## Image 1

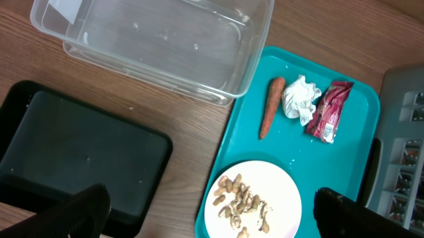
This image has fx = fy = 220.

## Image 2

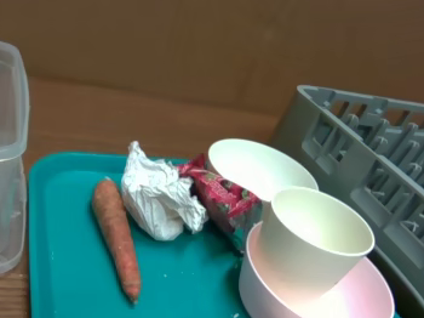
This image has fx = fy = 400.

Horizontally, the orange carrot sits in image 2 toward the left.
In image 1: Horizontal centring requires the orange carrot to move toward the left.
